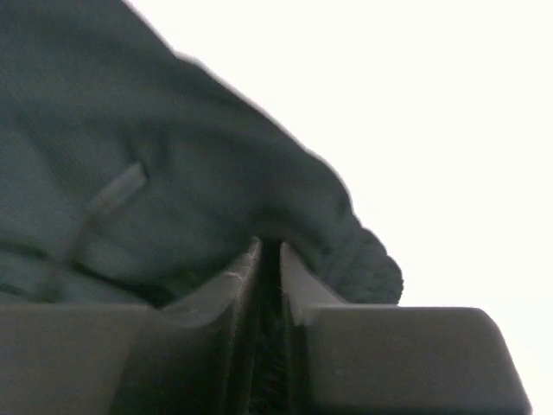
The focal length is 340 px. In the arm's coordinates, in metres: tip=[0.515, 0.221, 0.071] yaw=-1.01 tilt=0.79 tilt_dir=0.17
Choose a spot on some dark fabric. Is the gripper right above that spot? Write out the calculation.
Dark fabric: at (173, 173)
Where the gripper would land: (255, 235)
Offset right in the picture ≈ -0.037 m
Offset up in the picture ≈ 0.031 m
Picture right, in the arm's axes = (cos(yaw), sin(yaw)) = (cos(-1.01), sin(-1.01)) = (0.532, -0.847)
Picture up, in the arm's axes = (-sin(yaw), cos(yaw)) = (0.847, 0.532)
Move = offset right × picture right + offset up × picture up = -0.037 × (0.532, -0.847) + 0.031 × (0.847, 0.532) = (0.007, 0.048) m
Goal = tip + move = (0.515, 0.221) + (0.007, 0.048) = (0.522, 0.269) m
Length of the move = √(0.007² + 0.048²) = 0.049 m
Lined up (within 0.02 m)? 0.049 ≥ 0.02, so no
